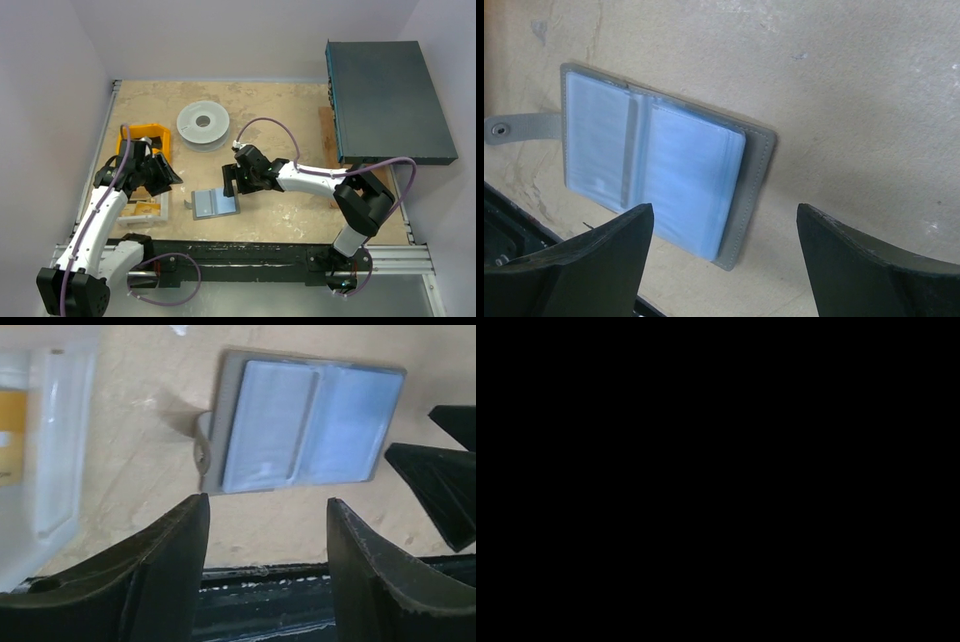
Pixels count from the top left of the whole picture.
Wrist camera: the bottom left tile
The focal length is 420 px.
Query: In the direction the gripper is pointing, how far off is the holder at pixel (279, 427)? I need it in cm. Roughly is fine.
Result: 12
